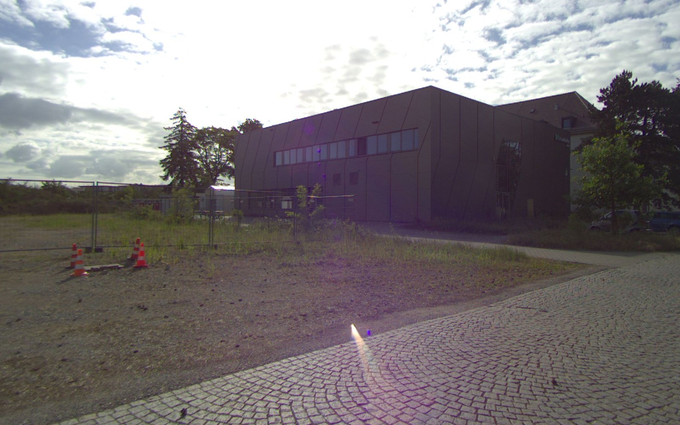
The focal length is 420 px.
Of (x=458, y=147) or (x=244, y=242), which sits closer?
(x=244, y=242)

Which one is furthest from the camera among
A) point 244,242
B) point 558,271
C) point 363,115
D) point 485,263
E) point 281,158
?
point 281,158

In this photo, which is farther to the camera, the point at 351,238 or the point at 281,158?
the point at 281,158

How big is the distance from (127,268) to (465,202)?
30.3 meters

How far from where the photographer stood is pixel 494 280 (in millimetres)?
8583

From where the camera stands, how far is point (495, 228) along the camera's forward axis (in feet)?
76.3

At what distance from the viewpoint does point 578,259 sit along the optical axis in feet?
40.8

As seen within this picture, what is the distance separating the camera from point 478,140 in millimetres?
36231

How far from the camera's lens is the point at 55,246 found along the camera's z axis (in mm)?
12540

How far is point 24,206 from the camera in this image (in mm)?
53921

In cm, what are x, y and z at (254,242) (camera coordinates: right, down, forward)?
(-295, 100, 1451)

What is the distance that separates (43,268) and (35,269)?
13 cm

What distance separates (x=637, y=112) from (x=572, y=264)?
50.0 meters

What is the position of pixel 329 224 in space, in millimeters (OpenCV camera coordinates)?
(-440, 490, 17897)

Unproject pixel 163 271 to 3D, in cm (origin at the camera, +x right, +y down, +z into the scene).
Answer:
(-367, 117, 867)

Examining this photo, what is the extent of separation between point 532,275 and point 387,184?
998 inches

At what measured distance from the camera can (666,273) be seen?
9585mm

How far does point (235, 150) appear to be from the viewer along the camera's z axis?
2075 inches

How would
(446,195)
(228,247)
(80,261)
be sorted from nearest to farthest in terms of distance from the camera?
(80,261) < (228,247) < (446,195)

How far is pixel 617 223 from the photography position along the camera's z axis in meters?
20.5

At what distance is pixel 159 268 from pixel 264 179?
3987 cm

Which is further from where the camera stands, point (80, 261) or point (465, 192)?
point (465, 192)

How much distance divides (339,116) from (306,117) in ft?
16.0
